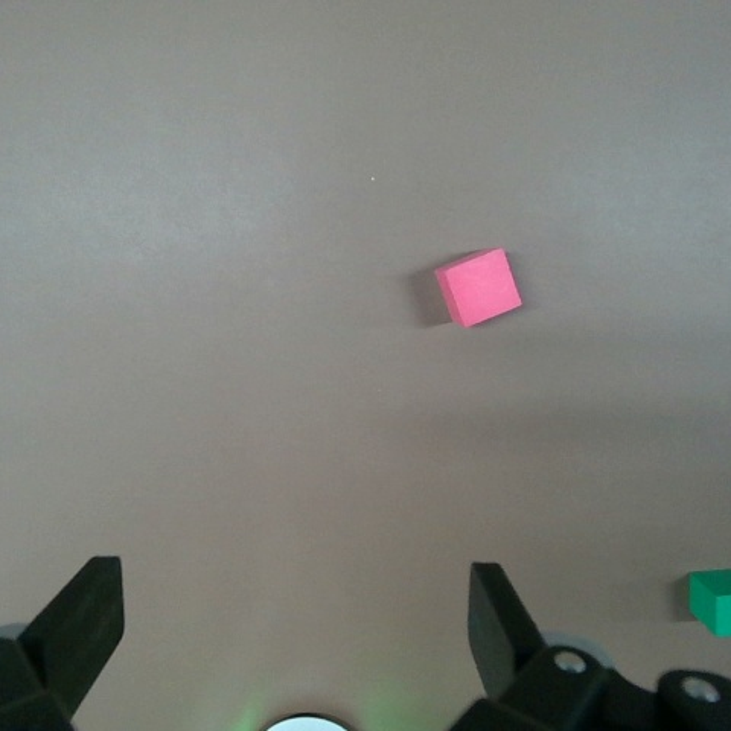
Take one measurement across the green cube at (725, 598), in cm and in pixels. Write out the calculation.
Real size ~ 7.1 cm
Endpoints: (725, 570), (725, 635)
Size in pixels = 635 - 570 = 65 px
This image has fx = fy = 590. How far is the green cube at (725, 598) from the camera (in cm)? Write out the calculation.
Distance = focal length * real size / size in pixels = 590 * 7.1 / 65 = 64.4 cm
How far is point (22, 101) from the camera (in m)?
0.597
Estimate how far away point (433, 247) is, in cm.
61.6
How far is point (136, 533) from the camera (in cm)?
68.3
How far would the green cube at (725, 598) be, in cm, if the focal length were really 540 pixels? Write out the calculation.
Distance = focal length * real size / size in pixels = 540 * 7.1 / 65 = 59.0 cm
